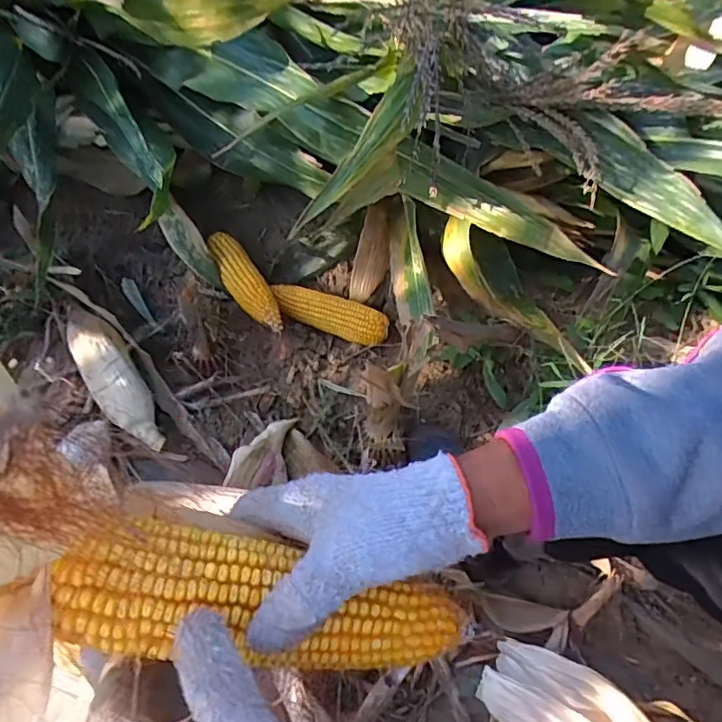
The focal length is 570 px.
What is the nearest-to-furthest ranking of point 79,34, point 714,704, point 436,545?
point 436,545, point 714,704, point 79,34

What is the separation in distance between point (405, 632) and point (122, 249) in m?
0.842

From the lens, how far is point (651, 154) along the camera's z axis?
2.230 ft

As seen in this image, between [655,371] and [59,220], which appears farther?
[59,220]

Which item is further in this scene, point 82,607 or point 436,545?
point 436,545

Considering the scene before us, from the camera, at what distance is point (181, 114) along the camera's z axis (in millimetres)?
965

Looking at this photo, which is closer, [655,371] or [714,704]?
[655,371]

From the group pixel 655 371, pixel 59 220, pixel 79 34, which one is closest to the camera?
pixel 655 371

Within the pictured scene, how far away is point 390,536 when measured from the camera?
0.266m

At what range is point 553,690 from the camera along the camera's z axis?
0.613 meters

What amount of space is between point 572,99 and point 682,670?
0.707 metres

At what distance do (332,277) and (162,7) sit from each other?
43.2cm

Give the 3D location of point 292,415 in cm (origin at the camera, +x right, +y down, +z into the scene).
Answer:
(-10.2, 8.1, 84.2)

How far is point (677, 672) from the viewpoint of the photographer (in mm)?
691

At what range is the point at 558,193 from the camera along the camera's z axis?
2.809 ft

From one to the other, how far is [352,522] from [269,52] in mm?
727

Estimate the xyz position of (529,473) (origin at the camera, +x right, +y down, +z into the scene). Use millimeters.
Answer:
(88, 59, 295)

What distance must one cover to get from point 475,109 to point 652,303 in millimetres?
405

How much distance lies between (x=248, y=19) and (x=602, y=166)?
47.0 centimetres

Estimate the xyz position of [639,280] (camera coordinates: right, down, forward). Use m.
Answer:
(0.421, -0.122, 0.855)

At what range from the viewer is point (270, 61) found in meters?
0.783

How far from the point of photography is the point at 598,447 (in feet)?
0.953

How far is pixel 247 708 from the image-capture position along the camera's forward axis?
22.1 centimetres
